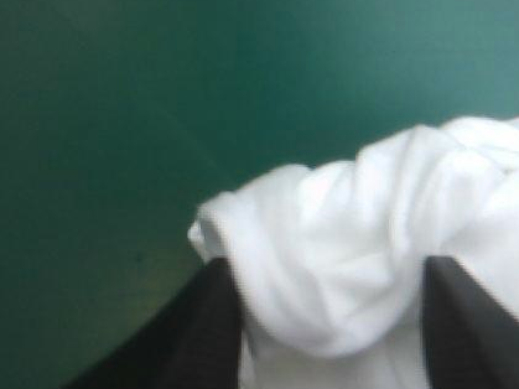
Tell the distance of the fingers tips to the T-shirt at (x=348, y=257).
0.4 inches
